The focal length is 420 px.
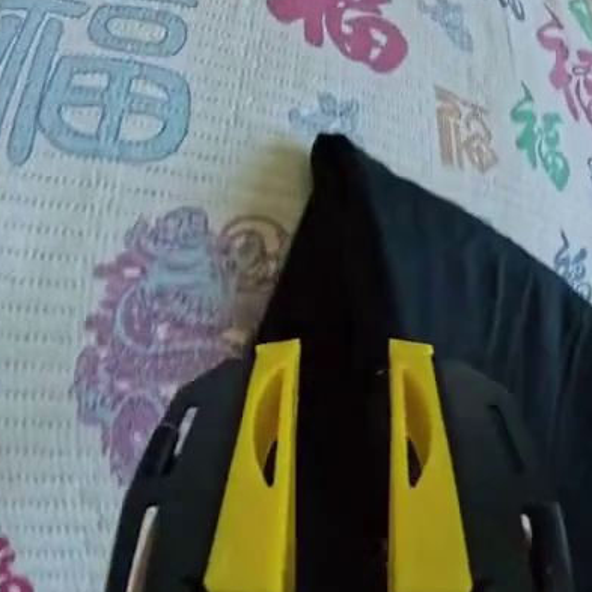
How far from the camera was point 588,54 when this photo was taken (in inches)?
20.01

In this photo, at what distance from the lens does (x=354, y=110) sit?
0.29 meters

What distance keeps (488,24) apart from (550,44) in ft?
0.49

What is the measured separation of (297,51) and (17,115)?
0.19m

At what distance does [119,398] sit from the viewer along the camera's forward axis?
7.96 inches

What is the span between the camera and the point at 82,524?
0.603 feet

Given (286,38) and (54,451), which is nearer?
(54,451)

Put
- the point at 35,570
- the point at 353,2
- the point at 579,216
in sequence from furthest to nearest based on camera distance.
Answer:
1. the point at 579,216
2. the point at 353,2
3. the point at 35,570

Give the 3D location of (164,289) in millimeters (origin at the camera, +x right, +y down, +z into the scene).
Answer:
(-70, -4, 221)

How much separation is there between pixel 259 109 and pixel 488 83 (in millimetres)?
252

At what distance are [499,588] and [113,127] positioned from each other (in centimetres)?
26.0

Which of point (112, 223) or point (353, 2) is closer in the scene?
point (112, 223)

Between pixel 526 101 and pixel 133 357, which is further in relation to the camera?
pixel 526 101

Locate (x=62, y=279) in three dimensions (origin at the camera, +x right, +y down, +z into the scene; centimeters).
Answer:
(-11.9, -1.0, 20.0)

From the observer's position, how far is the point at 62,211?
0.672 feet

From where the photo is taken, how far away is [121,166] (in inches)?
8.68

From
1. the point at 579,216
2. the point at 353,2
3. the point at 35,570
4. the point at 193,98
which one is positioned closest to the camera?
the point at 35,570

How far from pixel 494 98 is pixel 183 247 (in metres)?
0.33

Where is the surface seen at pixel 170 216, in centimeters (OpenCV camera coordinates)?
(-6.9, -4.4, 22.8)

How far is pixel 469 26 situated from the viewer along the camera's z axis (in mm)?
369

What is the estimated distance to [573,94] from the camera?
0.45m

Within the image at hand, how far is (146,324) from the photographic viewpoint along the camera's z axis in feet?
0.70

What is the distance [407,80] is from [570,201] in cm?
23.3
